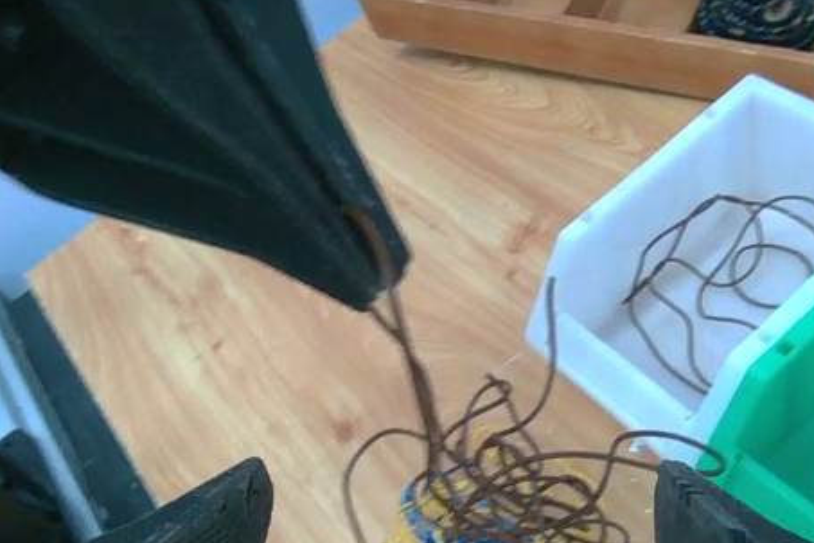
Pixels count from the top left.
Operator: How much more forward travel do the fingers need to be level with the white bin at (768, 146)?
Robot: 0.288 m
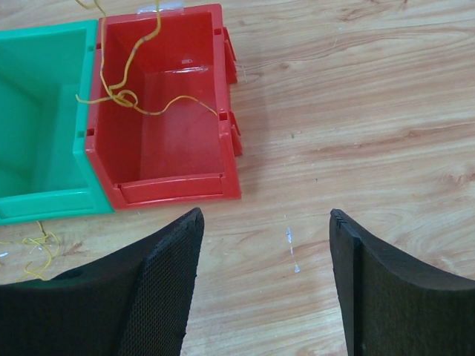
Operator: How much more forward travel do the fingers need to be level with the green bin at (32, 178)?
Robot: 0.136 m
